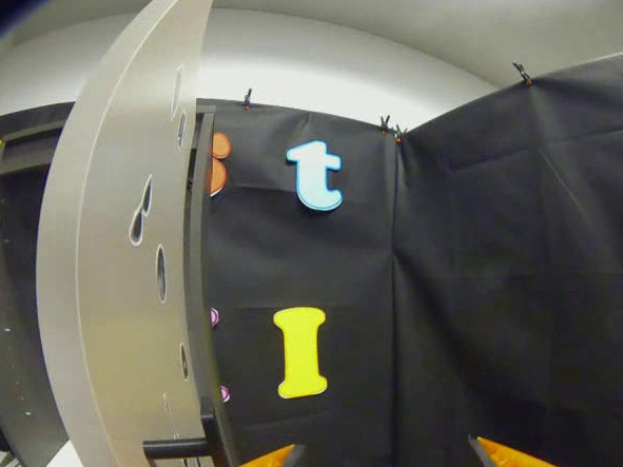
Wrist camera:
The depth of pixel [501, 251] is 783 millimeters.
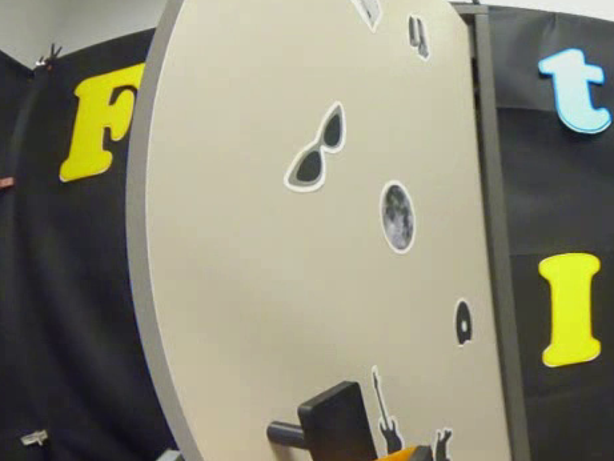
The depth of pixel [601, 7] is 954 millimeters.
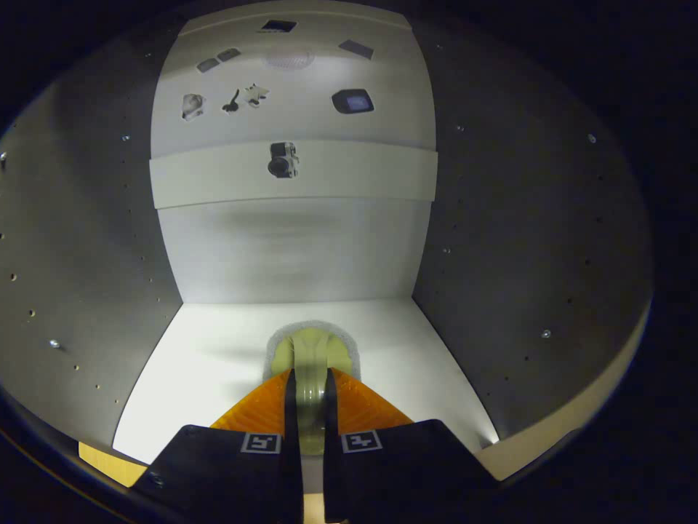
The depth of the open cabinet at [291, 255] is 277 millimeters.
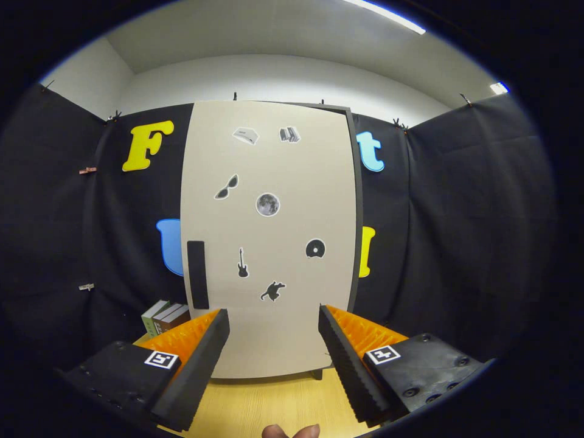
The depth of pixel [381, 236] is 1106 millimeters.
